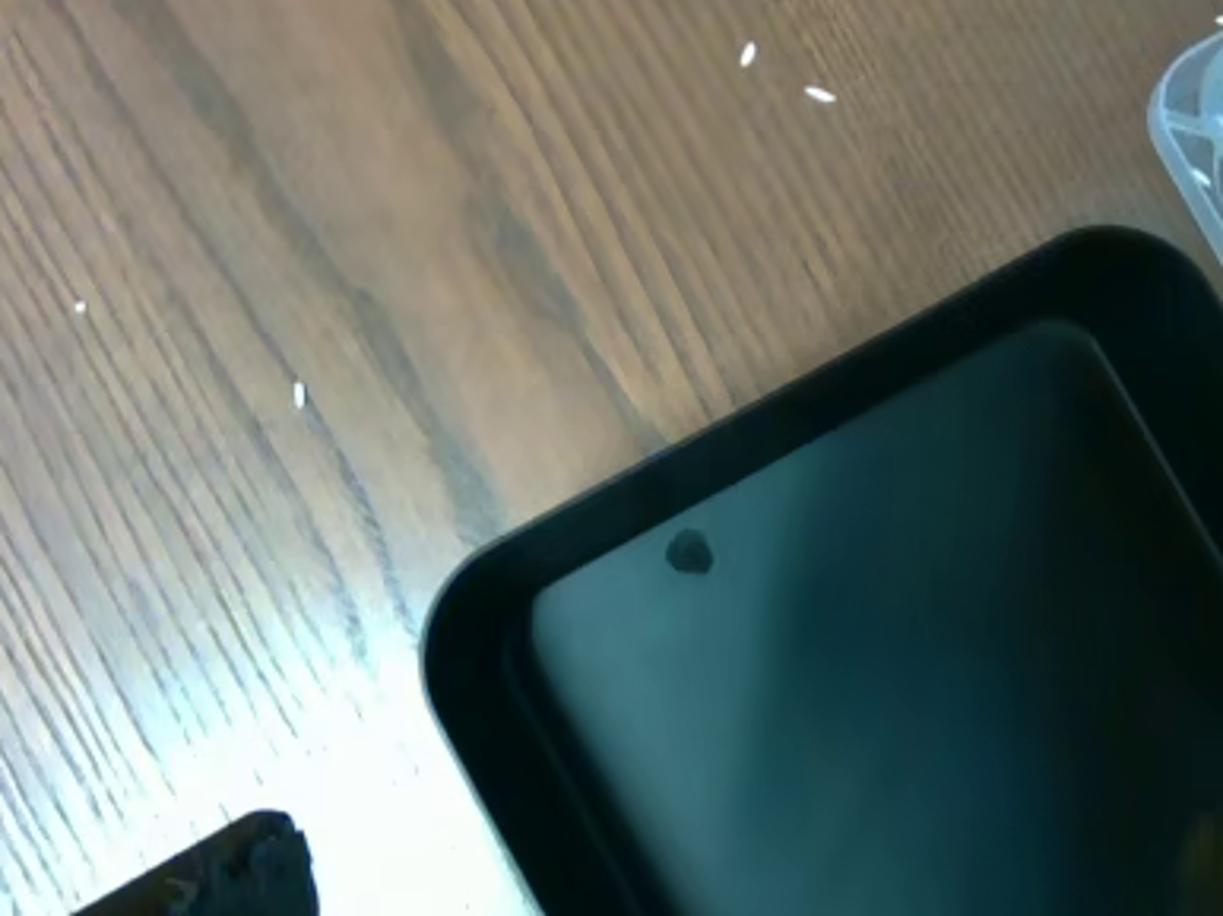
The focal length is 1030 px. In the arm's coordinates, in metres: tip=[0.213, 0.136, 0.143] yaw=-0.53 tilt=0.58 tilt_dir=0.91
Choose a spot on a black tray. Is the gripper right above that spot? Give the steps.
Black tray: pixel (926, 724)
Spot straight below the gripper: (682, 714)
Error right in the image ≈ 0.060 m
Error up in the image ≈ -0.002 m
Image right, in the arm's axes = (cos(yaw), sin(yaw)) = (cos(-0.53), sin(-0.53)) = (0.863, -0.506)
Image up, in the arm's axes = (-sin(yaw), cos(yaw)) = (0.506, 0.863)
Move = error right × image right + error up × image up = 0.060 × (0.863, -0.506) + (-0.002) × (0.506, 0.863) = (0.051, -0.032) m
Target = tip + move = (0.213, 0.136) + (0.051, -0.032) = (0.264, 0.104) m
Distance to move = √(0.051² + (-0.032)²) = 0.060 m
Lined up (within 0.02 m)? 0.060 ≥ 0.02, so no
